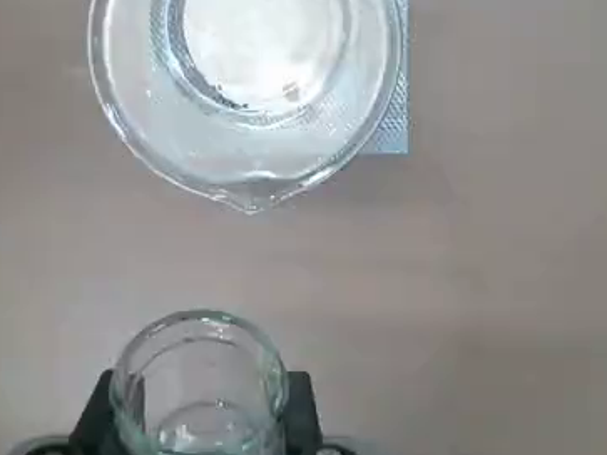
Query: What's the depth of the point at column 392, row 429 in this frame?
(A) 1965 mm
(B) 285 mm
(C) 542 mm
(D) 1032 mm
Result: C
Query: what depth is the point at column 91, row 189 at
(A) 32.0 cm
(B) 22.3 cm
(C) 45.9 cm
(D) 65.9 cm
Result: C
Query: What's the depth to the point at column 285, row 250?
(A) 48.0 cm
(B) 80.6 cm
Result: A
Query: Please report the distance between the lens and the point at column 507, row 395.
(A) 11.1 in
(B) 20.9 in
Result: B
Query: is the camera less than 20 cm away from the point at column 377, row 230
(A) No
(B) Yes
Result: A
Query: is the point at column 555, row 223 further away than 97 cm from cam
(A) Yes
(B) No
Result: B
